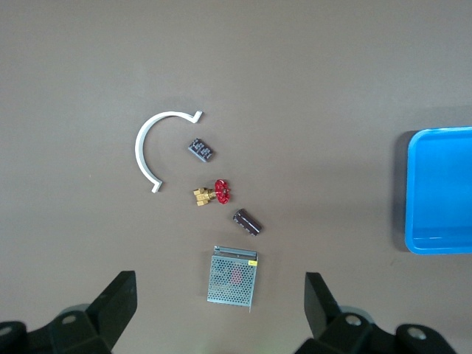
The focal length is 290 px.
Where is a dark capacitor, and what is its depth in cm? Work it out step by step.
Location: (248, 222)
Edges: (236, 212), (258, 233)
Apparent size = sqrt((258 - 236)^2 + (233 - 212)^2) = 30 px
Physical size: about 6.5 cm
Depth = focal length * physical size / apparent size = 290 * 6.5 / 30 = 62.8 cm
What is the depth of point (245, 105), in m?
0.600
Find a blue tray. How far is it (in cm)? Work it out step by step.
Location: (442, 139)
Edges: (438, 129), (438, 254)
Apparent size = 254 - 129 = 125 px
Physical size: about 26.1 cm
Depth = focal length * physical size / apparent size = 290 * 26.1 / 125 = 60.6 cm
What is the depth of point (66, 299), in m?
0.688
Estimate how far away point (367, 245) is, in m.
0.635
